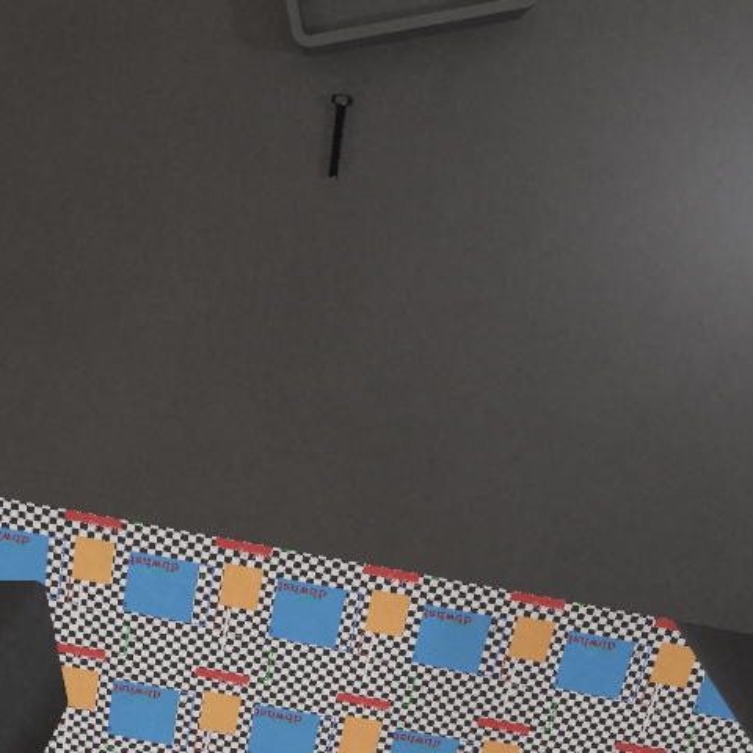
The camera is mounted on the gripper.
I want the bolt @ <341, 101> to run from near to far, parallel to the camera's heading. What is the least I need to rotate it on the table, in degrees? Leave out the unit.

5

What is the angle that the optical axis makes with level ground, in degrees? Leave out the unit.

76

